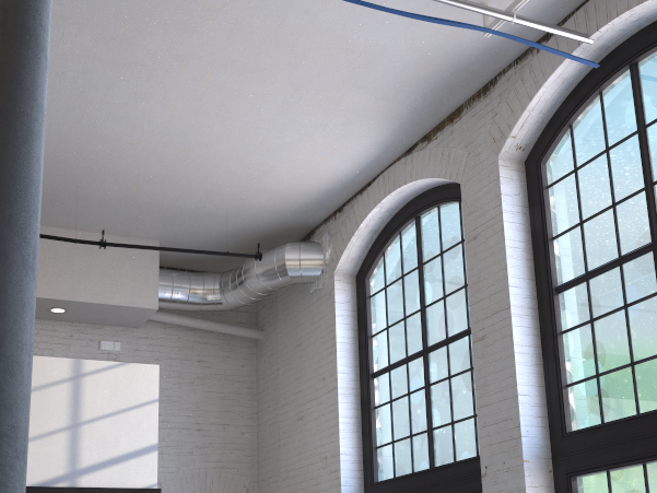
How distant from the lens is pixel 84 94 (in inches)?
317

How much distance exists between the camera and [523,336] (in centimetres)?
724

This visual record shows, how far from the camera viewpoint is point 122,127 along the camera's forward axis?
8578 mm

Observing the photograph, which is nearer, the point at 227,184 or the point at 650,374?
the point at 650,374

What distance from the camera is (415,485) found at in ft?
28.5

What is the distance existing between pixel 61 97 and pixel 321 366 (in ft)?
12.8

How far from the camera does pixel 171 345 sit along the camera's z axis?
11.7m

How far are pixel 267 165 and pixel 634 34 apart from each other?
378 centimetres

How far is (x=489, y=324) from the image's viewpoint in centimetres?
751

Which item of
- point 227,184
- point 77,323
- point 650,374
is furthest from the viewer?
point 77,323

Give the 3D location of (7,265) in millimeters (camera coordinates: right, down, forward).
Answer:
(-568, 34, 1737)

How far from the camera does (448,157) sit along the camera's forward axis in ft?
27.6

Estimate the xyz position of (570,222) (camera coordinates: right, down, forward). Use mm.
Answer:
(1819, -180, 7286)

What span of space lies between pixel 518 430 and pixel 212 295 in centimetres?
521

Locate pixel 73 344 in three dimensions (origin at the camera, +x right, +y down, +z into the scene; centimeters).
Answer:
(-292, 113, 1117)

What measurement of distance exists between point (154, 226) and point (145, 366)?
250 centimetres

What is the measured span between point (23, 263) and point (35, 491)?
6621mm

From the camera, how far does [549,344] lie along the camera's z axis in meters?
7.21

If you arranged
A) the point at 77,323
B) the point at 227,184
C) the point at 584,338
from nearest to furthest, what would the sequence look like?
the point at 584,338 → the point at 227,184 → the point at 77,323

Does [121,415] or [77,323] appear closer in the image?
[121,415]

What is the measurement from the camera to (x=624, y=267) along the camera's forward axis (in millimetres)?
6667

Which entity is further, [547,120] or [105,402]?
[105,402]

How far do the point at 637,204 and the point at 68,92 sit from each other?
453 cm
